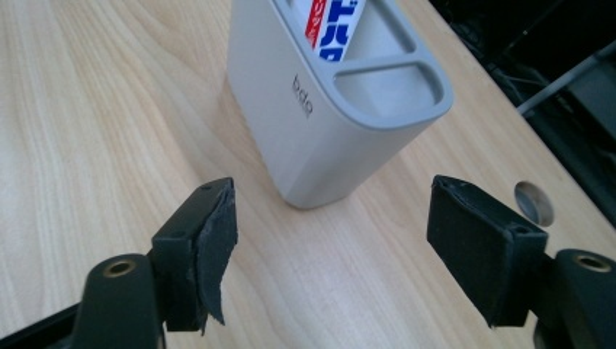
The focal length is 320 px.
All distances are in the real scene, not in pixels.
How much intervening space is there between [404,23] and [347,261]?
0.518 feet

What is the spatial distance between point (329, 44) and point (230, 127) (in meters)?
0.102

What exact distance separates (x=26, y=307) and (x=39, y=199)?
59 mm

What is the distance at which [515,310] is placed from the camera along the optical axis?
69 mm

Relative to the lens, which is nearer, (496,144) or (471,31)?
(496,144)

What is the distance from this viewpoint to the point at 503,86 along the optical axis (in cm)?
161.1

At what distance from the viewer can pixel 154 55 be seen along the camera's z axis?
0.253 meters

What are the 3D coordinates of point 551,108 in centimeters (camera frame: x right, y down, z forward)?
(129.0, -34.8, 165.6)

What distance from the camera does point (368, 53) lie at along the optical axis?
0.682 ft

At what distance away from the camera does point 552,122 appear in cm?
160.5

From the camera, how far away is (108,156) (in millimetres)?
207

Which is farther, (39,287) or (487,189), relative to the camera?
(487,189)

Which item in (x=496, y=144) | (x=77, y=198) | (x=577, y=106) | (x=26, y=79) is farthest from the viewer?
(x=577, y=106)

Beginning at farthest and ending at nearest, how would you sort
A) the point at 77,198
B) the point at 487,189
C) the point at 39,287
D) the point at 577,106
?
the point at 577,106 > the point at 487,189 > the point at 77,198 > the point at 39,287

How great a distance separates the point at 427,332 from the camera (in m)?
0.221

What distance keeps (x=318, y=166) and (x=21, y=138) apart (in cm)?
18.7

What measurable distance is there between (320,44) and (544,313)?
0.539ft

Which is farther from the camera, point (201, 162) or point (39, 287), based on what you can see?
point (201, 162)

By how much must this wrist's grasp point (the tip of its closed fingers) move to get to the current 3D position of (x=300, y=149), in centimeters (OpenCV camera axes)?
(-1.3, -2.0, 6.2)

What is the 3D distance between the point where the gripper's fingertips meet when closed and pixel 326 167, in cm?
6.0

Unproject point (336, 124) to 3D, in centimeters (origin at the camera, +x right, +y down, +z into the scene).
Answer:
(1.3, -2.2, 14.0)

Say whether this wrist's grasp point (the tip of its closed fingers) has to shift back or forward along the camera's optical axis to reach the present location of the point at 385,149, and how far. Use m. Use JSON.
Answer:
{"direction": "forward", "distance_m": 0.056}

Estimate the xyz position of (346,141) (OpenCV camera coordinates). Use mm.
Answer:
(18, -15, 147)

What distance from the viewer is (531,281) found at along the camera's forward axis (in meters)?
0.067

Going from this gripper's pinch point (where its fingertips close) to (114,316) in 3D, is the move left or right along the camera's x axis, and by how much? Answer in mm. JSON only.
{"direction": "left", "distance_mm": 40}

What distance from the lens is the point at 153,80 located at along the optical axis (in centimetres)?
24.2

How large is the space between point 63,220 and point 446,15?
186.5 cm
